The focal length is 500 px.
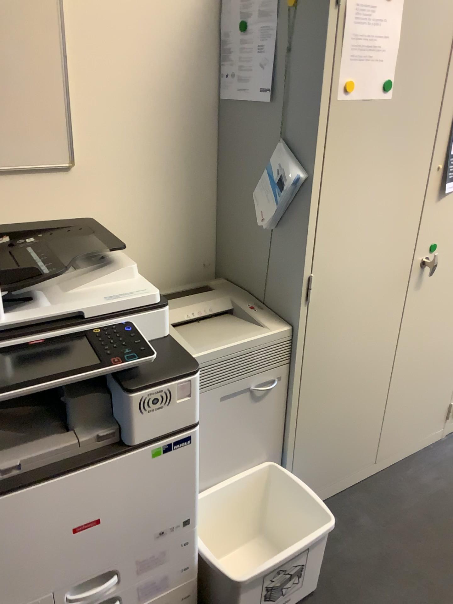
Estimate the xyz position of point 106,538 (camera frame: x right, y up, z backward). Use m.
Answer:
(-0.28, -0.57, -1.17)

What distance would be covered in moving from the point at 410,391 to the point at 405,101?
1.18 metres

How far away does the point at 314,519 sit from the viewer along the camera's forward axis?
1606 mm

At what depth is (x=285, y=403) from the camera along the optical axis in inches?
66.7

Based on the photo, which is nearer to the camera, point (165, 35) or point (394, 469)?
point (165, 35)

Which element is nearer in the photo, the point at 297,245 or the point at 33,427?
the point at 33,427

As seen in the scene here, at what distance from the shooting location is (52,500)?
106cm

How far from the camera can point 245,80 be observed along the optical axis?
61.9 inches

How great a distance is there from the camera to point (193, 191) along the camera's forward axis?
70.6 inches

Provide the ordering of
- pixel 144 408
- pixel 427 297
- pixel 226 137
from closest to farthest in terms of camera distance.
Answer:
pixel 144 408 → pixel 226 137 → pixel 427 297

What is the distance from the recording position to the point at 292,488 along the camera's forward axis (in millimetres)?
1660

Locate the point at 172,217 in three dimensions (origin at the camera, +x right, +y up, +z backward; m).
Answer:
(-0.19, 0.28, -1.77)

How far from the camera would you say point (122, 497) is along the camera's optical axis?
3.79 ft

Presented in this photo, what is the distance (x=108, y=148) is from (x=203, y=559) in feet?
4.08

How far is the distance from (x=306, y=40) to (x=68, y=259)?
0.84 m

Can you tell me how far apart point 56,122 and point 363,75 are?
0.87 metres

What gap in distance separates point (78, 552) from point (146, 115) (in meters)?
1.25

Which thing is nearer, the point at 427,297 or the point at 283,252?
the point at 283,252

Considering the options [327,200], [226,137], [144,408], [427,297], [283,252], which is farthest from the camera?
[427,297]

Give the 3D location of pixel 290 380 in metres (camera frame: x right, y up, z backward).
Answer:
(0.21, -0.28, -1.66)

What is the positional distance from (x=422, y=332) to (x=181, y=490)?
3.88 ft

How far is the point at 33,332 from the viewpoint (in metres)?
1.09

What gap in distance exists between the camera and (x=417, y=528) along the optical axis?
1.89 meters
